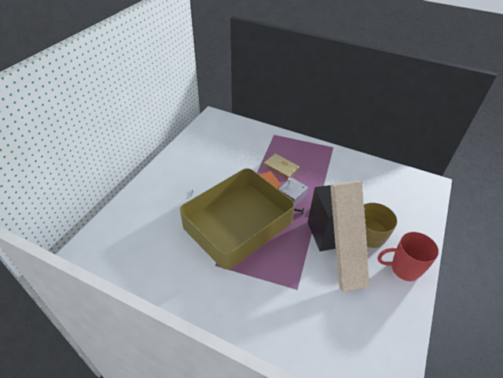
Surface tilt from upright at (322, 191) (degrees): 89
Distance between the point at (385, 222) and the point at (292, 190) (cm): 26.4
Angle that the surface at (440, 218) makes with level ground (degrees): 0
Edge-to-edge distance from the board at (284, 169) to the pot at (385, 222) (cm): 24.4
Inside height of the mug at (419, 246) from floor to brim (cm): 9.4
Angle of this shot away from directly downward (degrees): 44
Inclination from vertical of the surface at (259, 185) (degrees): 0
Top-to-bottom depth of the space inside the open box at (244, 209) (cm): 6.6
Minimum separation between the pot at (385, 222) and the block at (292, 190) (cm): 16.1
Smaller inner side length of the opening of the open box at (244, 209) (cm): 19.4
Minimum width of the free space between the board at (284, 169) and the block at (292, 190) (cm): 2.8
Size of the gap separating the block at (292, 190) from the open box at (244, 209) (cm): 2.4
